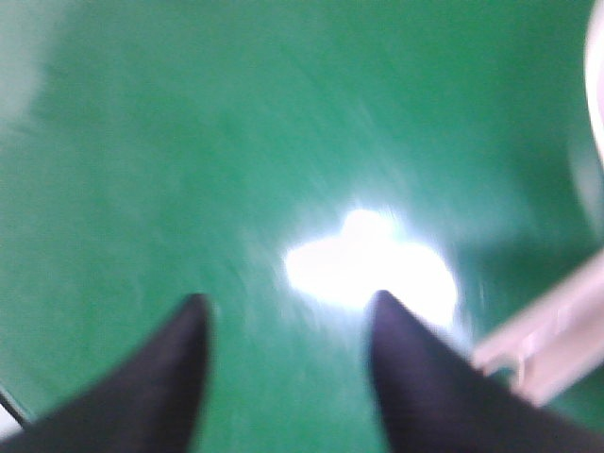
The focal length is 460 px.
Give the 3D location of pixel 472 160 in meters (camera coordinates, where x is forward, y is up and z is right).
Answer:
(0.294, 0.029, 0.116)

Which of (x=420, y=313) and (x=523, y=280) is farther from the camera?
(x=420, y=313)

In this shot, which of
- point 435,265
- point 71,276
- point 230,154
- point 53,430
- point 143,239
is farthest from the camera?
point 71,276

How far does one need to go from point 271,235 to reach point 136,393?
0.965 ft

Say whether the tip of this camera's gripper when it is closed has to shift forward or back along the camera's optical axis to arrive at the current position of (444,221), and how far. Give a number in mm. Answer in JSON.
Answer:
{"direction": "forward", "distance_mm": 179}

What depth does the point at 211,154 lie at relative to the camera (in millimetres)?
405

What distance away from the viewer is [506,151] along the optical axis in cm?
28.5

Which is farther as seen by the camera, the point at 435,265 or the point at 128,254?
the point at 128,254

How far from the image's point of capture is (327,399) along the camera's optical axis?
0.33 m

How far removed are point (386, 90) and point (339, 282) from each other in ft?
0.47

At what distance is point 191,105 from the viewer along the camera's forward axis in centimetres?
42.2

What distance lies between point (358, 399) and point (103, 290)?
0.871 ft

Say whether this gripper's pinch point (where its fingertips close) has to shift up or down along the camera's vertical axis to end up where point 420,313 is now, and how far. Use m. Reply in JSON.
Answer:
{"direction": "down", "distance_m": 0.040}

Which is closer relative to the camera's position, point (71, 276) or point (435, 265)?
point (435, 265)

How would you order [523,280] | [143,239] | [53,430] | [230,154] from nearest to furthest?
[53,430] < [523,280] < [230,154] < [143,239]

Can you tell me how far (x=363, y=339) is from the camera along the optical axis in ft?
1.07

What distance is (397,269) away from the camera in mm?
314

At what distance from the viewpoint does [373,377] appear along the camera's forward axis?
11.9 centimetres

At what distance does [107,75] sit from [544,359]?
44.9 cm

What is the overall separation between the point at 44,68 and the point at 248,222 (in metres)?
0.33

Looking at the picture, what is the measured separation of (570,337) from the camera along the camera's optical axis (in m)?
0.24

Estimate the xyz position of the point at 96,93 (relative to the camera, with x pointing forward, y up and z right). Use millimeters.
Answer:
(484, 117, -198)

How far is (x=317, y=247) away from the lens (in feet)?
1.14

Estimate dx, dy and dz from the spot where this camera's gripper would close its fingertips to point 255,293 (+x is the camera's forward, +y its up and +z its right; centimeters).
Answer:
(25.1, -3.9, -2.7)

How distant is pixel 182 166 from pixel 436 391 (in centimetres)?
37.0

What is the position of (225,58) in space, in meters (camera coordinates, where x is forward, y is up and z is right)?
(0.407, 0.129, -0.056)

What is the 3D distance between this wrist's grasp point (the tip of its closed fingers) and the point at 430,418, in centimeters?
4.9
